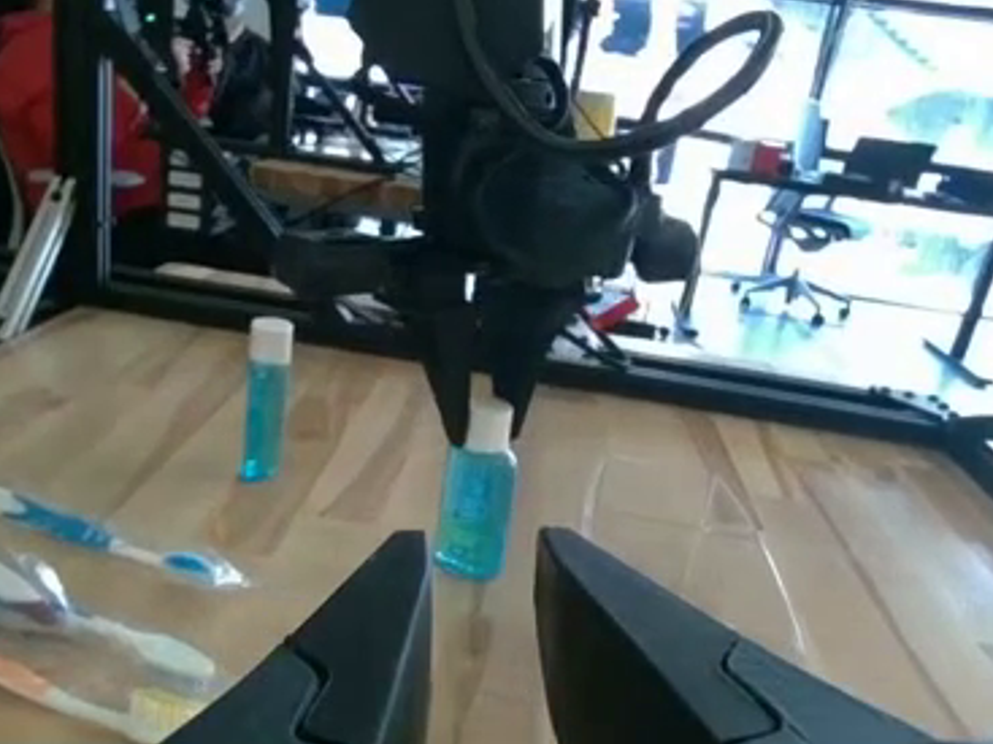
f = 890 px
| gap fingertips the small blue bottle at (474, 509) | 31.4 cm |
